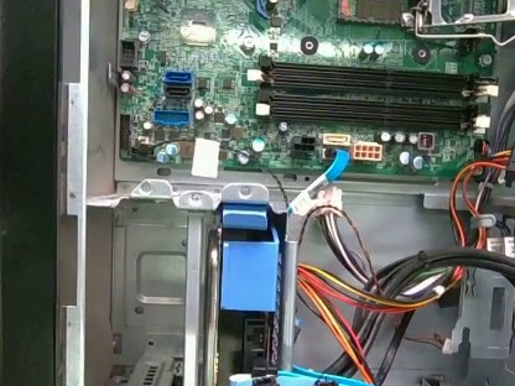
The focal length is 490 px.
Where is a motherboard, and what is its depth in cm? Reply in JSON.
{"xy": [270, 46], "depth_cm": 31.5}
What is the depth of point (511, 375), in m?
0.295
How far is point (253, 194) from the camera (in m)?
0.181
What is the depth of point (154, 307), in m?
0.340
